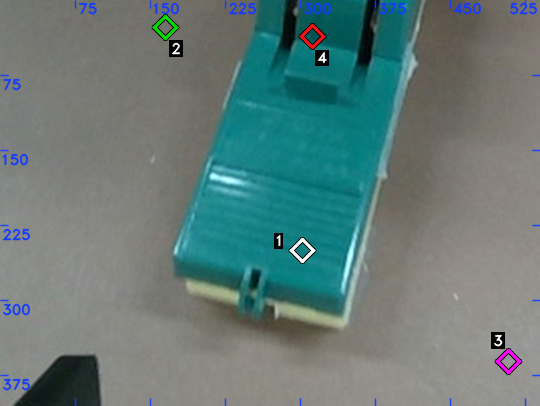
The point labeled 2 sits 10 in from the camera.
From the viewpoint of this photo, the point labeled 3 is 8 in away.
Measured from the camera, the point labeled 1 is 7 in away.
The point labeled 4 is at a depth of 8 in.
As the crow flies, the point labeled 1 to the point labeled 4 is 2 in.
